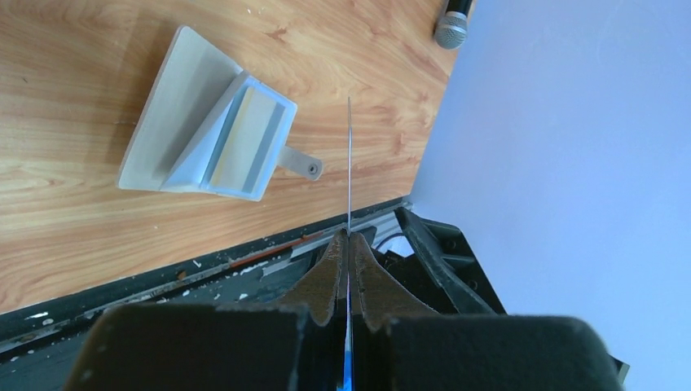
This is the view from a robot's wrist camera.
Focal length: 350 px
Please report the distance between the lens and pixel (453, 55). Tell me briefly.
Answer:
Seen from the camera, pixel (453, 55) lies at a depth of 68.9 cm.
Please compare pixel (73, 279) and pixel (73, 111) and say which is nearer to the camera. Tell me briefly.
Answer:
The nearer to the camera, of pixel (73, 279) and pixel (73, 111), is pixel (73, 111).
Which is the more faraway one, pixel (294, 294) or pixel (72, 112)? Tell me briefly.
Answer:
Of the two, pixel (294, 294) and pixel (72, 112), the farther is pixel (72, 112).
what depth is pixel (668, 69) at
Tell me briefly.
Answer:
From the viewpoint of this photo, pixel (668, 69) is 59.3 cm away.
